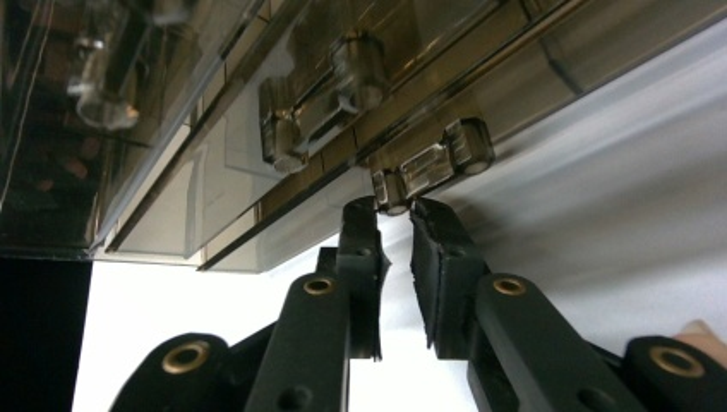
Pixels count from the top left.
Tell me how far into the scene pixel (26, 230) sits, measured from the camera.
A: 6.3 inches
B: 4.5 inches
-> B
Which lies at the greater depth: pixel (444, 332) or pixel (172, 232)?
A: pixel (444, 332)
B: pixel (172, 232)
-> B
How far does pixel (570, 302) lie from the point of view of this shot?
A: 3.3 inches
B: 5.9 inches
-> A
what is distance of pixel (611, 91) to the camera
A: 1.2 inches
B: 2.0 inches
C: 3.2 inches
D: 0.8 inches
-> C
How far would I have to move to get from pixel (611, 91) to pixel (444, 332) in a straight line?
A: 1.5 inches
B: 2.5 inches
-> B
